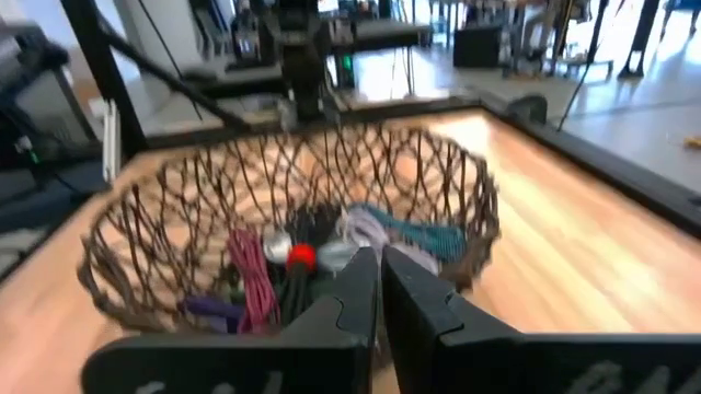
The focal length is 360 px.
Of point [55, 300] and point [500, 27], the shallower in depth is point [55, 300].
Of point [23, 135] and point [421, 311], the shallower in depth is point [421, 311].
Of point [146, 34] and point [111, 124], the shallower in depth is point [111, 124].
The 3D distance between point [23, 135] and point [500, 27] comes to 439.6cm.
The depth at point [110, 231] is 45.2cm.
Straight-line distance, point [55, 300] to point [421, 311]: 42.0cm.
The distance of point [146, 34] from point [111, 124] is about 468.4cm.
